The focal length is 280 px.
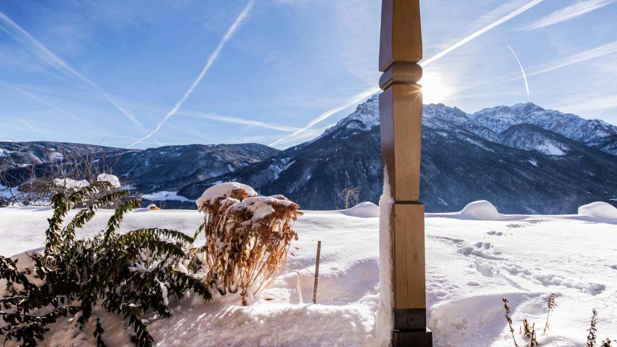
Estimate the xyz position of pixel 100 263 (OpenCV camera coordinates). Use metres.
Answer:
(-1.45, 0.63, 1.97)

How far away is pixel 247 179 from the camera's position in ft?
142

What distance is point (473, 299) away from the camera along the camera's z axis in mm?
2275

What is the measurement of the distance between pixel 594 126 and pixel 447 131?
47.4 meters

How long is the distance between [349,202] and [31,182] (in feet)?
79.9

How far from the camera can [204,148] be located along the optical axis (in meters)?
64.9

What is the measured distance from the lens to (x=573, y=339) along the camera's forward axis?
1637 millimetres

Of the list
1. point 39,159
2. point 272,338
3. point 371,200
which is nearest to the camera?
point 272,338

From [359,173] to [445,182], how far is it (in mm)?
13285

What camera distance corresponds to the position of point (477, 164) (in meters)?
48.5

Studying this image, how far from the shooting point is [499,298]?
2268mm

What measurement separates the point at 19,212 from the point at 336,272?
478 centimetres

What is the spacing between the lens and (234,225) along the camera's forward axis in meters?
2.18

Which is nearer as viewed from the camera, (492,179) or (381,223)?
(381,223)

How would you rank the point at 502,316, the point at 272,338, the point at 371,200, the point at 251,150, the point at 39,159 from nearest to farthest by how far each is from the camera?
1. the point at 272,338
2. the point at 502,316
3. the point at 371,200
4. the point at 39,159
5. the point at 251,150

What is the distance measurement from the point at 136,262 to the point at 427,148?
5512 cm

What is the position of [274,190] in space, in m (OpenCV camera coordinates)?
(-5.06, 2.47, 41.94)

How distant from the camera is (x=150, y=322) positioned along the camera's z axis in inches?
78.0

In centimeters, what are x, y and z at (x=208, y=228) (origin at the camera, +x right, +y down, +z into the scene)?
(-89, 49, 253)

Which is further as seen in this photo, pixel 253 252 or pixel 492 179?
pixel 492 179

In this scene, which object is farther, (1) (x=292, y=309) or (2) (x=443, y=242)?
(2) (x=443, y=242)

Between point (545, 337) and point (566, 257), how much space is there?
2378 millimetres

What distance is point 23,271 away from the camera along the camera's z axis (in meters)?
2.19
